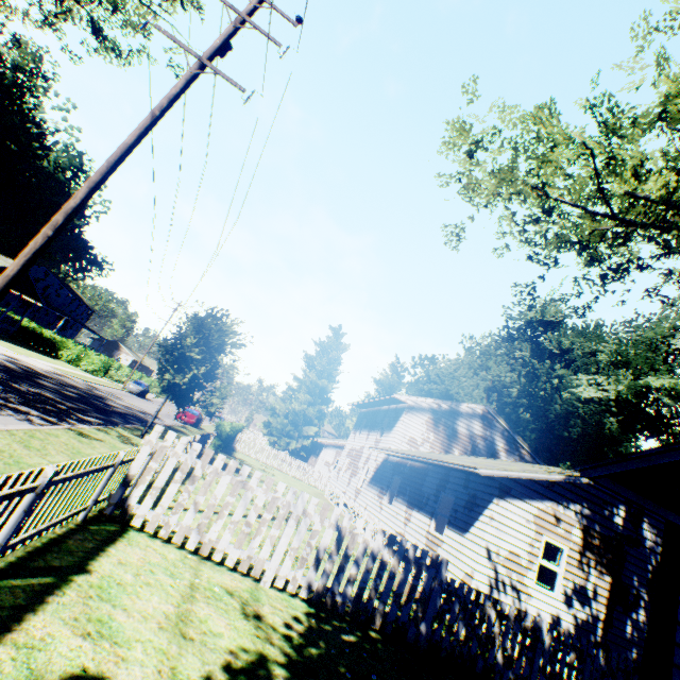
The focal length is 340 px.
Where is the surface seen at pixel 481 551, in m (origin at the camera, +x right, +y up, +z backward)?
(4.49, -6.71, -10.76)

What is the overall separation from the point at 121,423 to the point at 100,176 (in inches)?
612

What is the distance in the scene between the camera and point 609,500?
12320 mm

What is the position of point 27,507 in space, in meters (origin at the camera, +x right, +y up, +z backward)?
(-3.78, -2.02, -4.11)

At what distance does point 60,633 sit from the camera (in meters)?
3.69

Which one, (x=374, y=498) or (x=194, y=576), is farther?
(x=374, y=498)

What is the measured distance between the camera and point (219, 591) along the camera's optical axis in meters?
6.07

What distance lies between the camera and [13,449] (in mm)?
7598

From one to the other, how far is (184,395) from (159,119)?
13.0m

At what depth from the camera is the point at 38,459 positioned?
775cm

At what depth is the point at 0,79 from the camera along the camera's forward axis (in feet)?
139

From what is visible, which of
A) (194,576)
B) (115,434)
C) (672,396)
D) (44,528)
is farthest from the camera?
(672,396)

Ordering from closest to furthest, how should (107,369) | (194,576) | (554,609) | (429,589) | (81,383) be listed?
(194,576), (429,589), (554,609), (81,383), (107,369)

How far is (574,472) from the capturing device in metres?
13.6

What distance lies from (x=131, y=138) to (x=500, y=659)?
44.9 ft

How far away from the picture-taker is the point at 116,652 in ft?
12.4

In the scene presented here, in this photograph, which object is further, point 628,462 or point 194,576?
point 194,576

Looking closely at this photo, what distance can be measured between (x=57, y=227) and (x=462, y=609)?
11438mm

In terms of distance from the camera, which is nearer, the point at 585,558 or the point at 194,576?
the point at 194,576

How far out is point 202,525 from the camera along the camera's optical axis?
7055 millimetres

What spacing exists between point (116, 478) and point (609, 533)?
15532 mm

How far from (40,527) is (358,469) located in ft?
70.2

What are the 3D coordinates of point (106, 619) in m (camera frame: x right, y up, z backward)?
(-2.87, -3.45, -4.19)
